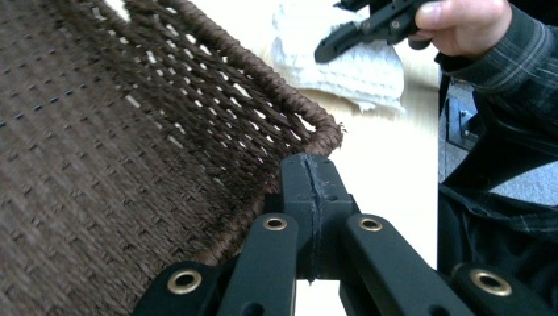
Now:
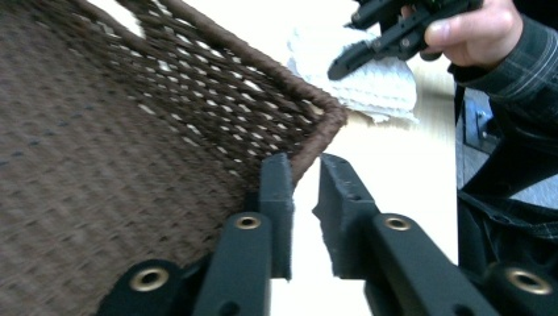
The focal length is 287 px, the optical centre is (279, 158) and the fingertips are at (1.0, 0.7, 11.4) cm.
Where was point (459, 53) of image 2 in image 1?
[448, 40]
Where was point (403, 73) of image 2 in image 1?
[391, 59]
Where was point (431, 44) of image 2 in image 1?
[421, 26]
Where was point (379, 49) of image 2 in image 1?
[368, 31]
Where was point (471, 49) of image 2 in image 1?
[460, 36]
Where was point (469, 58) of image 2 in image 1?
[457, 46]
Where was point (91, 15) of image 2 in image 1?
out of view
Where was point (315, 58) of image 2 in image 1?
[302, 37]
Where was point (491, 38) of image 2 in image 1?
[481, 24]
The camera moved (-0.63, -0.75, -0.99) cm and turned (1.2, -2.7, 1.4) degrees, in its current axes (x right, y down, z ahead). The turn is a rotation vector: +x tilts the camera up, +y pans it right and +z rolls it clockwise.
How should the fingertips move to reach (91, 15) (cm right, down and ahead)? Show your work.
Same point in image 1: out of view, so can't triangulate
Depth by eye: about 22.8 cm
Right of the camera: about -15.1 cm
Down from the camera: about -11.5 cm
Offset = (right, down, depth) - fingertips = (-15.1, -11.5, 22.8) - (1.0, 0.7, 11.4) = (-16.1, -12.2, 11.4) cm
Between the fingers? no
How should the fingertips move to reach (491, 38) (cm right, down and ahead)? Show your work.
Same point in image 1: (481, 24)
Lens distortion: small, but there's too little parallax to triangulate reliably
Depth by eye: about 24.4 cm
Right of the camera: about 18.3 cm
Down from the camera: about -10.3 cm
Offset = (right, down, depth) - fingertips = (18.3, -10.3, 24.4) - (1.0, 0.7, 11.4) = (17.3, -11.0, 13.0) cm
Between the fingers? no
